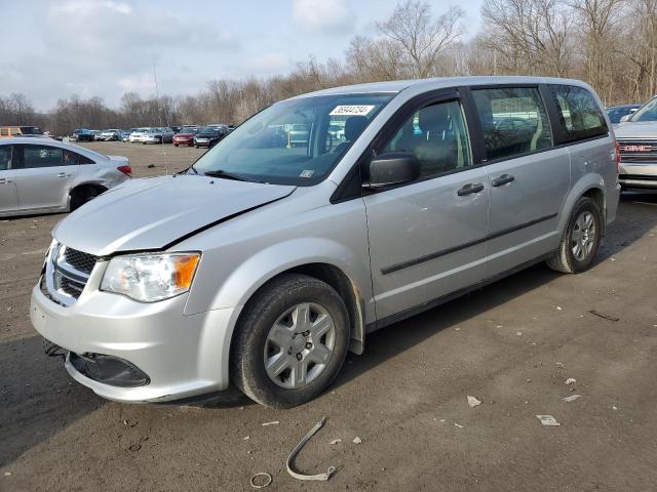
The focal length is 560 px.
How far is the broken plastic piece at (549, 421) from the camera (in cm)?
305.1
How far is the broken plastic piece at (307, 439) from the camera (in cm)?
275.6
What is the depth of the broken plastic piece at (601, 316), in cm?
450.0
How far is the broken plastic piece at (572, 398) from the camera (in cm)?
327.5
